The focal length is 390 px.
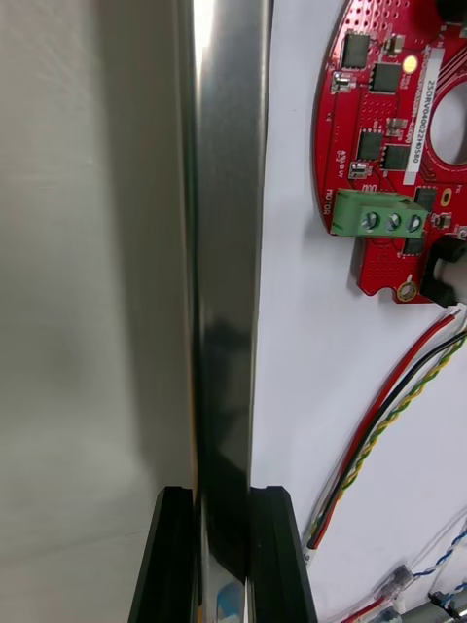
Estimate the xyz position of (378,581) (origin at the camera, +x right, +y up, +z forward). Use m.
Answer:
(0.082, -0.145, 0.203)

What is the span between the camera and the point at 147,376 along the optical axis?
0.102 m

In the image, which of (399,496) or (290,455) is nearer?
(290,455)

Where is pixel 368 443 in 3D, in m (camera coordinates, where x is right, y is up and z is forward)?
(0.056, -0.051, 0.149)

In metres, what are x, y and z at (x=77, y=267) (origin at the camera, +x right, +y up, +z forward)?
(-0.032, 0.009, 0.082)

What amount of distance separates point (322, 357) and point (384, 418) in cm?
4.6

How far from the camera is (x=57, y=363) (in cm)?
9.1

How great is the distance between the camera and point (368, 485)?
0.159 m

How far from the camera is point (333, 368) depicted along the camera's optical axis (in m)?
0.126

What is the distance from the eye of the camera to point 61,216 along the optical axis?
79mm

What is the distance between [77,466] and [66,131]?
0.270 ft

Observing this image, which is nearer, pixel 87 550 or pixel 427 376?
pixel 87 550

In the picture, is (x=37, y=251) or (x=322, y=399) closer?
(x=37, y=251)

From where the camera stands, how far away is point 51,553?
0.375ft

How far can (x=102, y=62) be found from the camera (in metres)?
0.071

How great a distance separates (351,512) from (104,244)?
152 millimetres

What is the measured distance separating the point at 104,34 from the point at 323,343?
0.095 meters

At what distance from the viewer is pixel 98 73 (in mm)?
72

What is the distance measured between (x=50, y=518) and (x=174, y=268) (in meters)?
0.079

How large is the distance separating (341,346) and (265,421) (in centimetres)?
3.5

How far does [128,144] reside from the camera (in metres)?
0.078

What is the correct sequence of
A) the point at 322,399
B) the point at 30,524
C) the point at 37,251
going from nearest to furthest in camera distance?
the point at 37,251 < the point at 30,524 < the point at 322,399

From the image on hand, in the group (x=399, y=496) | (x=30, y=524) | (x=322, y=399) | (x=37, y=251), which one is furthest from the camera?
(x=399, y=496)
